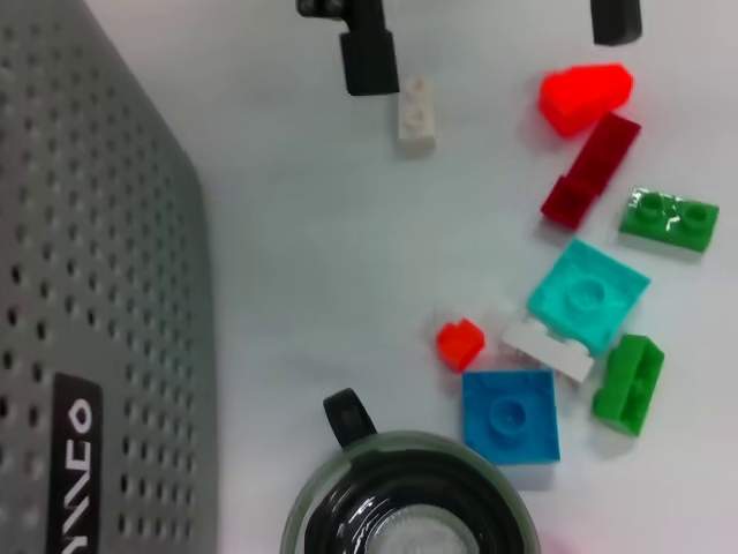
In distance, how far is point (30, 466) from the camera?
0.153 meters

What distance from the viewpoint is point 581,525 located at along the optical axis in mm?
238

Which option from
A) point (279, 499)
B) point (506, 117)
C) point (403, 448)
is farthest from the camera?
point (506, 117)

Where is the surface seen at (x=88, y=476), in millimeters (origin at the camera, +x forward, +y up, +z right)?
(173, -47, -67)

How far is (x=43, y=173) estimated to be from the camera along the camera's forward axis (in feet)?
0.576

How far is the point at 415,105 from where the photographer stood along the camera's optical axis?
304 mm

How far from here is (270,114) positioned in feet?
1.064

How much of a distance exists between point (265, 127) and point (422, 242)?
95 millimetres

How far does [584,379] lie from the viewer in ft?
0.793

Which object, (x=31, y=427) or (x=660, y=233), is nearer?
(x=31, y=427)

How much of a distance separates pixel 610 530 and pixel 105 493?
0.161 m

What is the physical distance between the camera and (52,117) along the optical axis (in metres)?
0.186

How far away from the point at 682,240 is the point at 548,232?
4.8 centimetres

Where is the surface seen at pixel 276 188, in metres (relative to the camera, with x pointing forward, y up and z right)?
(0.309, 0.041, -0.038)

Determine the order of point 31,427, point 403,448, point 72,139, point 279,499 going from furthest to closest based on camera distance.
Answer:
point 279,499 > point 403,448 > point 72,139 > point 31,427

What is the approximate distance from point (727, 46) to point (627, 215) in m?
0.092

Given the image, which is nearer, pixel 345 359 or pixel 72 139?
pixel 72 139

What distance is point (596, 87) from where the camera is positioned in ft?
0.935

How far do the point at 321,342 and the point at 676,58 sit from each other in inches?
7.44

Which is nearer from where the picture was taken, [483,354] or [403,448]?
[403,448]

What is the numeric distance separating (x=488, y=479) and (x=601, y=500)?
0.165 feet

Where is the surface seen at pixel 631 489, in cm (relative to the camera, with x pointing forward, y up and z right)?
(23.9, -7.0, 9.1)

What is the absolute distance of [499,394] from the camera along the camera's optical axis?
24.9 centimetres
